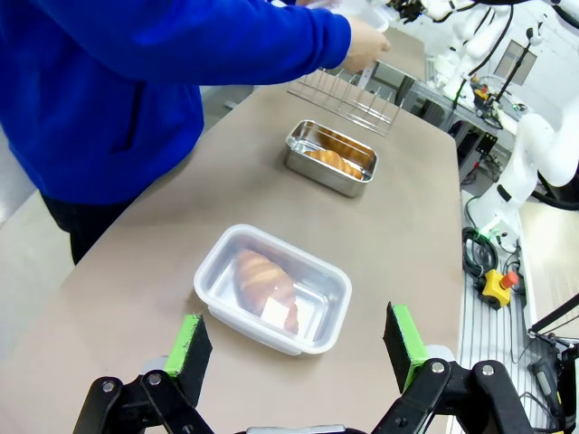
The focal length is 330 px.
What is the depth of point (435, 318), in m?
0.517
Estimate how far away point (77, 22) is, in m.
0.228
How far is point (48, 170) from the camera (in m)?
0.392
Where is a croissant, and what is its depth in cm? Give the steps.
Pixel: (328, 157)
Edges: (316, 151), (361, 173)
Span in pixels = √((361 - 316)² + (173 - 151)²) = 50 px
Real span ≈ 10.7 cm
Distance from the camera = focal length × real span / span in pixels = 330 × 10.7 / 50 = 70.6 cm
